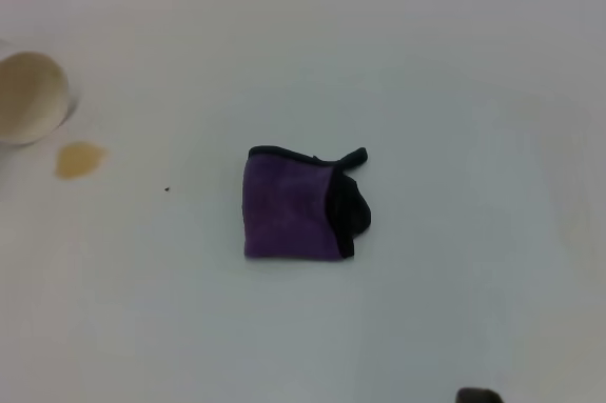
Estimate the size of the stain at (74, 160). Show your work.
Real size ≈ 4.2 cm
Opposite edges: (57, 162), (103, 157)
Size in the image = √((103 − 57)² + (162 − 157)²) = 46 px
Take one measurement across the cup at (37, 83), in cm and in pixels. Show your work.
Real size ≈ 8.2 cm
Opposite edges: (37, 52), (37, 140)
Size in the image = 140 − 52 = 88 px
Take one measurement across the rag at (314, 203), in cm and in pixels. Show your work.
Real size ≈ 11.1 cm
Opposite edges: (242, 202), (366, 205)
Size in the image = √((366 − 242)² + (205 − 202)²) = 124 px
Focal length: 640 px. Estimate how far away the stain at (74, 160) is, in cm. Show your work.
Depth = focal length × real size / size in the image = 640 × 4.2 / 46 = 58.4 cm
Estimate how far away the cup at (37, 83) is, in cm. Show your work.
Depth = focal length × real size / size in the image = 640 × 8.2 / 88 = 59.6 cm
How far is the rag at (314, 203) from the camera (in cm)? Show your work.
Depth = focal length × real size / size in the image = 640 × 11.1 / 124 = 57.3 cm
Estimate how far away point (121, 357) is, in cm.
50.4
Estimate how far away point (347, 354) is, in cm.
51.2
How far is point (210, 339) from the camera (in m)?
0.514
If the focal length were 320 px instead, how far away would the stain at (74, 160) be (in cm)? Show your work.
Depth = focal length × real size / size in the image = 320 × 4.2 / 46 = 29.2 cm
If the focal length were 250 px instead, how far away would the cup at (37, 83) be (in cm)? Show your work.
Depth = focal length × real size / size in the image = 250 × 8.2 / 88 = 23.3 cm
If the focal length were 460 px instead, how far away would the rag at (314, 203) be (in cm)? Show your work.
Depth = focal length × real size / size in the image = 460 × 11.1 / 124 = 41.2 cm
